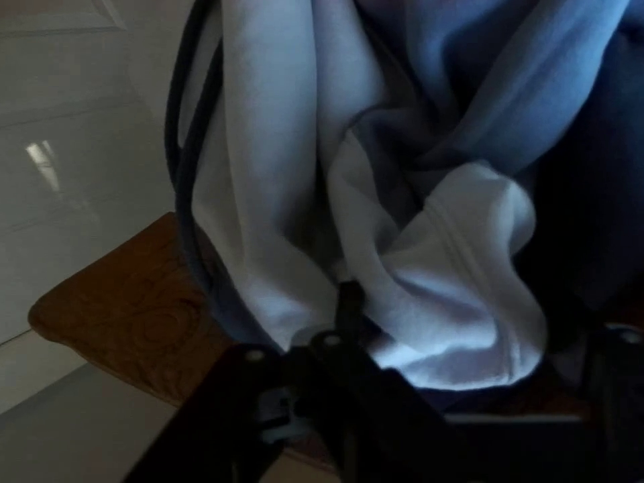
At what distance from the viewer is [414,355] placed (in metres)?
0.150

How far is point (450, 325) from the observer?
14.1 cm

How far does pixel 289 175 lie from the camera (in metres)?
0.198

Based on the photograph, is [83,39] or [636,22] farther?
[83,39]

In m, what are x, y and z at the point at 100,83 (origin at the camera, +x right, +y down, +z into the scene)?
(-0.472, -0.340, 1.102)

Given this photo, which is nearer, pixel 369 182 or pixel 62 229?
pixel 369 182

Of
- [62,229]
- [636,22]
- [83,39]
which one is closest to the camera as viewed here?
[636,22]

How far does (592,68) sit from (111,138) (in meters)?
1.065

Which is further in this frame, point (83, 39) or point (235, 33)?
point (83, 39)

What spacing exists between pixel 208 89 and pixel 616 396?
0.204m

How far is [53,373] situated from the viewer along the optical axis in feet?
2.868

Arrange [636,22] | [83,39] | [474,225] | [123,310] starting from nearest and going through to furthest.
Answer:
1. [474,225]
2. [636,22]
3. [123,310]
4. [83,39]

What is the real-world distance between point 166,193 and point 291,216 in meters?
0.990

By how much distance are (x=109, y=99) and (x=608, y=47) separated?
1.106 metres

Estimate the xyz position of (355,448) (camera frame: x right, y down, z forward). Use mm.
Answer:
(7, 43, 103)

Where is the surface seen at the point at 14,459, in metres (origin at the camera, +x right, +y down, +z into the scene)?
(-0.453, 0.324, 0.768)

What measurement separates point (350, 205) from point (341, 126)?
0.064 metres

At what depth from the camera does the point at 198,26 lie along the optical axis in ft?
0.799

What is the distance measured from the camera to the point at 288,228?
199mm

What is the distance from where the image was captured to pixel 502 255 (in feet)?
0.439

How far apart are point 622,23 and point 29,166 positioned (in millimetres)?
1005

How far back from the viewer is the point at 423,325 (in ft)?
0.465

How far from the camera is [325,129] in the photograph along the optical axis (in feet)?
0.719
